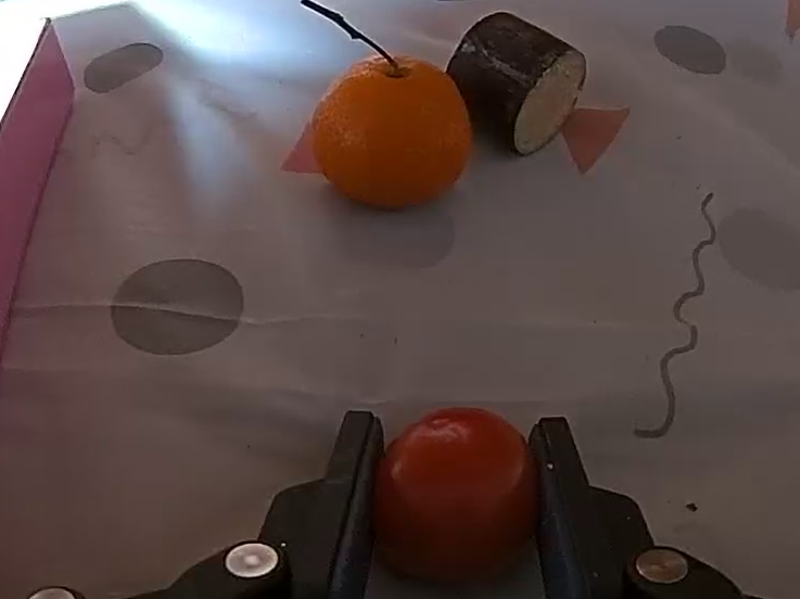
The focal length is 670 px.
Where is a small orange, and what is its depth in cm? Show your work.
Position in the image: (392, 138)
Endpoints: (312, 132), (470, 132)
Apparent size = 470 - 312 = 158 px
True size ≈ 3.9 cm
Distance = focal length · true size / apparent size = 670 · 3.9 / 158 = 16.5 cm
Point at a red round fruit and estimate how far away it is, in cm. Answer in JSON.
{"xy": [458, 496], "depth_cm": 9.9}
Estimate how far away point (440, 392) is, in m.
0.133
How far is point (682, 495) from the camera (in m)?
0.120
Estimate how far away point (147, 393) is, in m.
0.125
